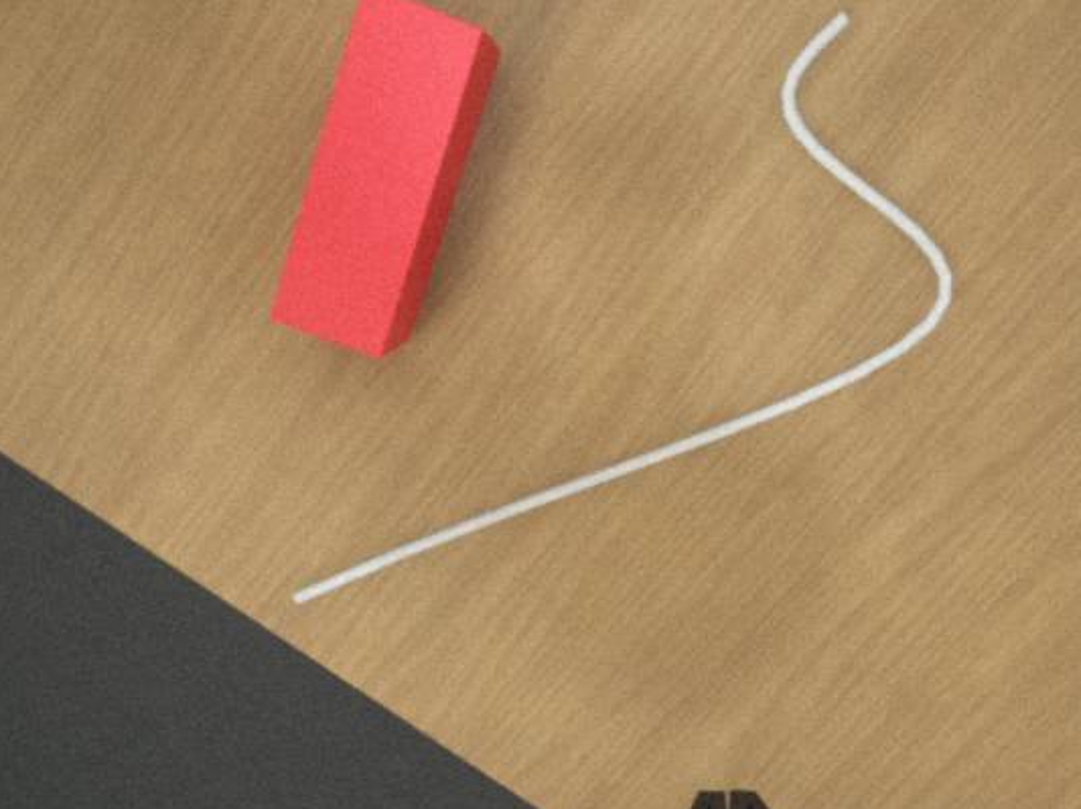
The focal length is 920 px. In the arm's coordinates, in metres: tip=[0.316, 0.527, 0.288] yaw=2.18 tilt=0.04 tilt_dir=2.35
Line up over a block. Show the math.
Block: pixel (384, 173)
Spot straight below the gripper: (665, 457)
Offset right in the picture ≈ -0.085 m
Offset up in the picture ≈ 0.101 m
Picture right, in the arm's axes = (cos(yaw), sin(yaw)) = (cos(2.18), sin(2.18)) = (-0.572, 0.820)
Picture up, in the arm's axes = (-sin(yaw), cos(yaw)) = (-0.820, -0.572)
Move = offset right × picture right + offset up × picture up = -0.085 × (-0.572, 0.820) + 0.101 × (-0.820, -0.572) = (-0.034, -0.127) m
Target = tip + move = (0.316, 0.527) + (-0.034, -0.127) = (0.282, 0.400) m
Distance to move = √((-0.034)² + (-0.127)²) = 0.131 m
Lined up already (within 0.02 m)? 0.131 ≥ 0.02, so no
